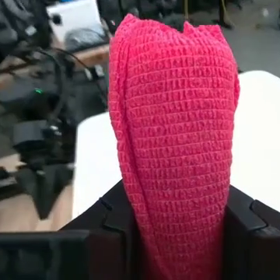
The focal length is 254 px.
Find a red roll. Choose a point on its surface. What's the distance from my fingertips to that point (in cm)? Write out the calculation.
Where the fingertips would meet: pixel (175, 182), depth ≈ 10.9 cm
Red roll: pixel (171, 124), depth ≈ 6.5 cm
Forward = object depth - fingertip depth = 6.5 - 10.9 = -4.4 cm
Right of the fingertips ≈ -0.5 cm
Down from the fingertips ≈ -2.2 cm
Total distance = √(forward² + right² + down²) = √((-4.4)² + (-0.5)² + (-2.2)²) = 4.9 cm
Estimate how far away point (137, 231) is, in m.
0.074
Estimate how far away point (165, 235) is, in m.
0.070
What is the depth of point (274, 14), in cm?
383.3
